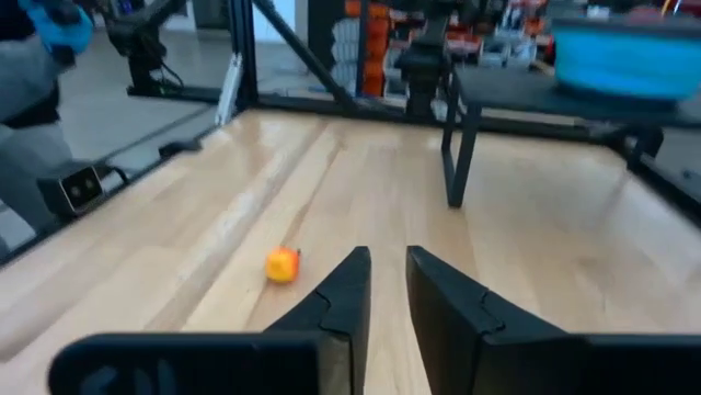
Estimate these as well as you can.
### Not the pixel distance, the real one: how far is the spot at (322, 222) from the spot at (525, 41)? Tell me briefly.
My estimate is 82.8 inches.

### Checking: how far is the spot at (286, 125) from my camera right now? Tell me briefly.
27.1 inches from the camera.

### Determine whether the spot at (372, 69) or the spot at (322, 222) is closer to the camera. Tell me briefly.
The spot at (322, 222), by the look of it.

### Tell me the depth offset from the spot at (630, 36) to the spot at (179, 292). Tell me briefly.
Close to -1.8 inches.

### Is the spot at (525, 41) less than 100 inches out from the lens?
yep

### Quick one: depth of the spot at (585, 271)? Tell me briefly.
About 13.9 inches from the camera.

